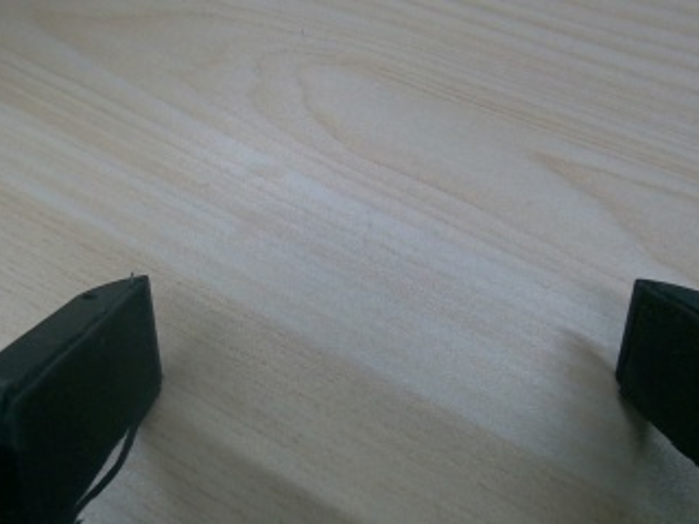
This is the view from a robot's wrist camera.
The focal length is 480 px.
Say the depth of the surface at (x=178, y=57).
14.0 cm, roughly.
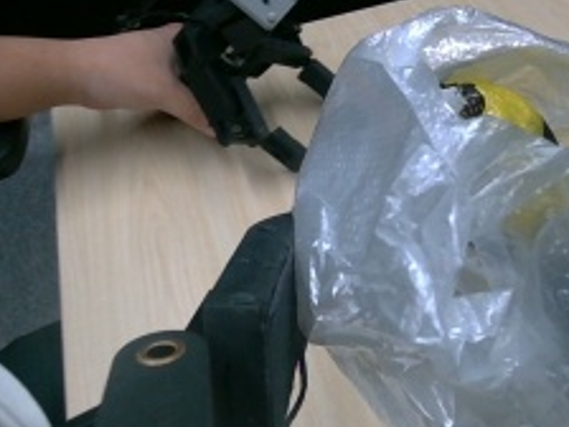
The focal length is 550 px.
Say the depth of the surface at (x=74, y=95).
42.4 cm, roughly.
